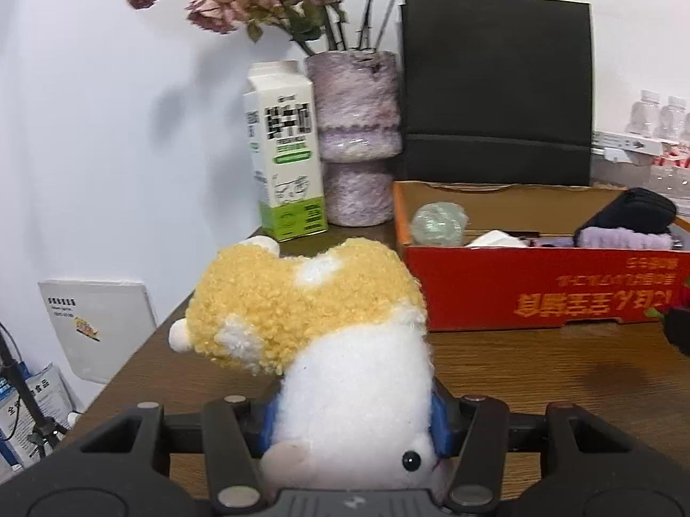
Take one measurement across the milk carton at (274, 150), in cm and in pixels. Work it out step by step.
Actual size ≈ 8.5 cm
Endpoints: (251, 153), (317, 146)
Size in the image = √((317 − 251)² + (153 − 146)²) = 66 px
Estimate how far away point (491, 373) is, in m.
0.256
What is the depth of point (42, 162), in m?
0.699
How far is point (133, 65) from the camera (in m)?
0.586
